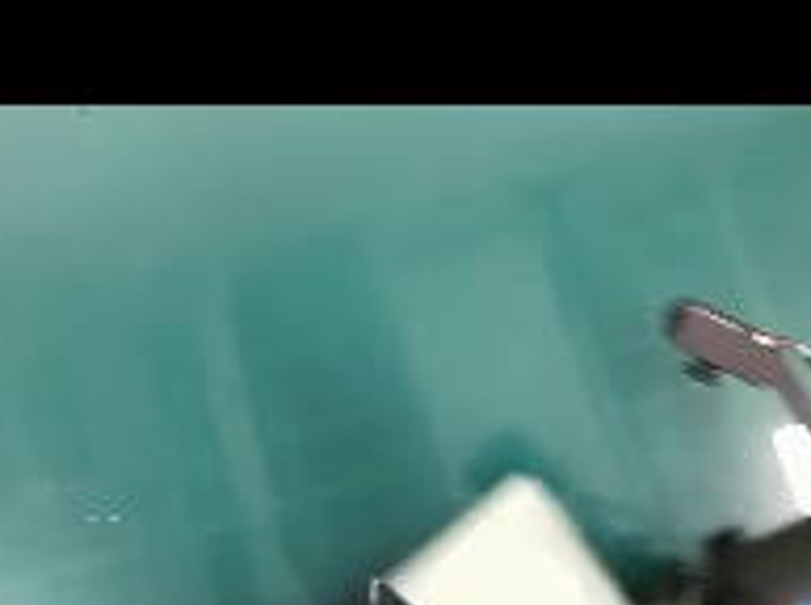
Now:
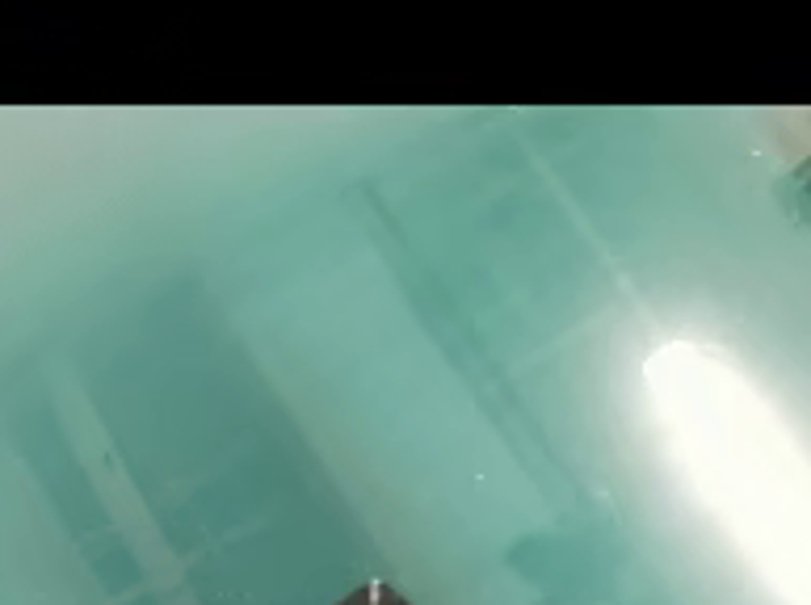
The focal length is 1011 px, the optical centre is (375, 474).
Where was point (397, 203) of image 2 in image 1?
[731, 231]
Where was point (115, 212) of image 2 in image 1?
[472, 180]
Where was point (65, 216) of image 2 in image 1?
[426, 174]
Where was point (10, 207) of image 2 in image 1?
[379, 155]
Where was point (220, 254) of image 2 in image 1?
[560, 242]
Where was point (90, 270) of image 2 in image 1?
[440, 231]
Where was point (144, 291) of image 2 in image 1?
[486, 262]
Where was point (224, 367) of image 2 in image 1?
[546, 351]
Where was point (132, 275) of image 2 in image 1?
[477, 244]
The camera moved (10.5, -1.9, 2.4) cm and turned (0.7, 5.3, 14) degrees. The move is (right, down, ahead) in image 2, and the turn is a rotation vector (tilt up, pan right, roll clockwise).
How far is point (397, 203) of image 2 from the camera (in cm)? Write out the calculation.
In image 1: (731, 231)
Lens distortion: small
Corrected for the turn = (731, 231) rotated by (-0.7, -5.3, -14) degrees = (564, 184)
Parallax in x = 564 - 397 = 167 px
Pixels from centre = 564 - 375 = 189 px
Depth = (focal length · move right - pixels from centre · move ahead) / parallax = (1011 · 10.5 - 189 · 2.4) / 167 = (10615.5 - 453.6) / 167 = 10161.9 / 167 = 60.8 cm
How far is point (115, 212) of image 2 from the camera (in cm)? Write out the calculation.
In image 1: (472, 180)
Lens distortion: small
Corrected for the turn = (472, 180) rotated by (-0.7, -5.3, -14) degrees = (307, 190)
Parallax in x = 307 - 115 = 192 px
Pixels from centre = 307 - 375 = -68 px
Depth = (focal length · move right - pixels from centre · move ahead) / parallax = (1011 · 10.5 - (-68) · 2.4) / 192 = (10615.5 - (-163.2)) / 192 = 10778.7 / 192 = 56.1 cm
